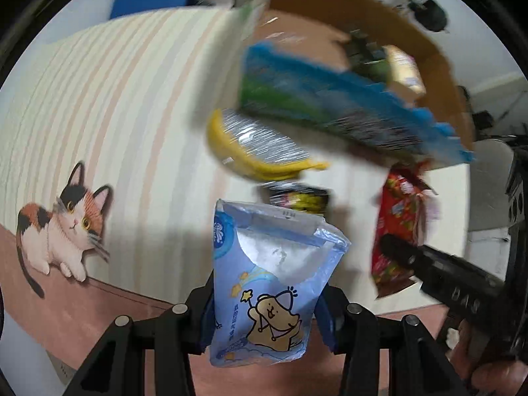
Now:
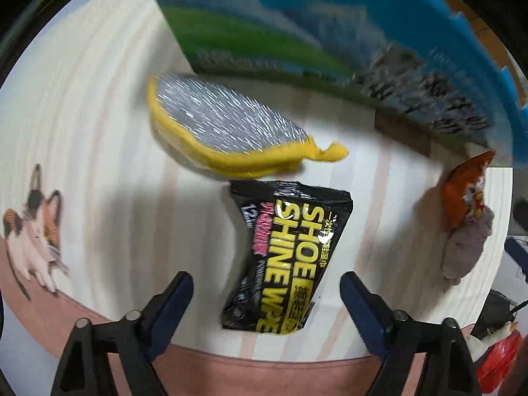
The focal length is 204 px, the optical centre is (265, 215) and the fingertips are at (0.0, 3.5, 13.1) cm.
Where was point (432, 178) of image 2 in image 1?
[385, 178]
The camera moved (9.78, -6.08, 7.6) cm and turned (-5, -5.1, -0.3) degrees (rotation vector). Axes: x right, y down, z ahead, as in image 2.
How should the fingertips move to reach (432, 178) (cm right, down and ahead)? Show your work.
In image 1: (385, 178)
Lens distortion: too large to triangulate
Depth ≈ 14.6 cm
Right of the camera ≈ 16.1 cm
Down from the camera ≈ -3.6 cm
Offset = (right, down, depth) - fingertips = (16.1, -3.6, 14.6) - (0.0, 3.5, 13.1) = (16.1, -7.1, 1.5) cm
Between the fingers? no
